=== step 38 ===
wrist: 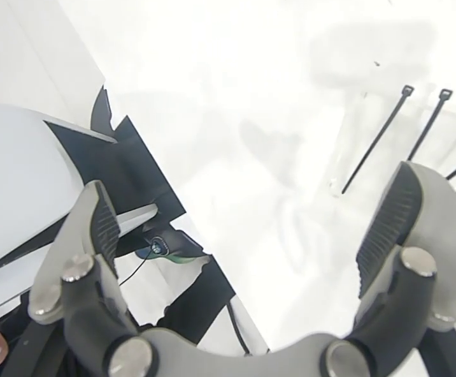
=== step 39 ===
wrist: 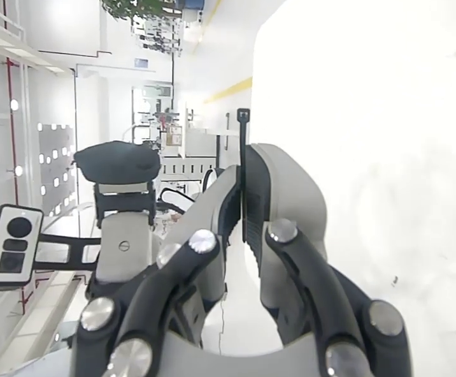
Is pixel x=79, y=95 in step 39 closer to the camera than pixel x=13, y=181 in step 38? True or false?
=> False.
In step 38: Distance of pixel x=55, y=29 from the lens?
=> 134.2 centimeters.
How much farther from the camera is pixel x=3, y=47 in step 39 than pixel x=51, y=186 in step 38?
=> 522.9 centimeters.
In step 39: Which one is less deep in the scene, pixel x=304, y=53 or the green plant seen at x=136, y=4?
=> Pixel x=304, y=53.
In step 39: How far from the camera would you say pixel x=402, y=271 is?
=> 26.1 centimeters.
